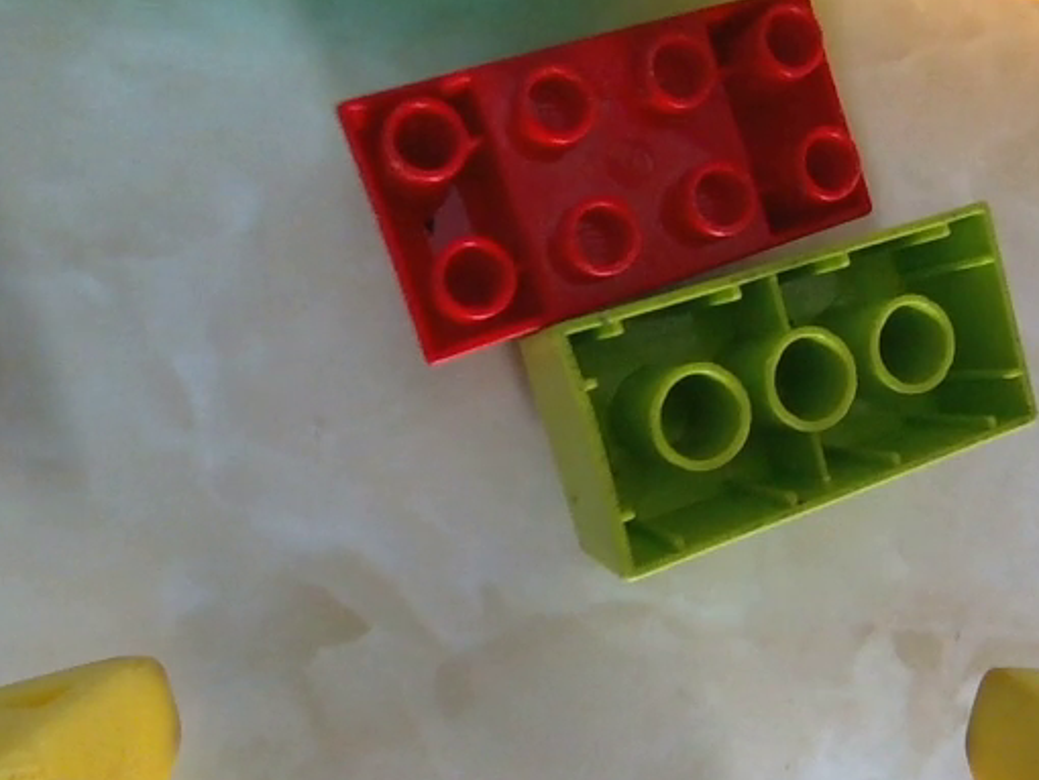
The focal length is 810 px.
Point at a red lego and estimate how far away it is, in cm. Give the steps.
Location: (553, 184)
Edges: (383, 233), (836, 95)
Apparent size = √((836 - 383)² + (233 - 95)²) = 474 px
Physical size ≈ 6.1 cm
Depth = focal length · physical size / apparent size = 810 · 6.1 / 474 = 10.4 cm
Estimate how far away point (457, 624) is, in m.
0.113
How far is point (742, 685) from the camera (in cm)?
12.5
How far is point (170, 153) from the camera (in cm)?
10.2
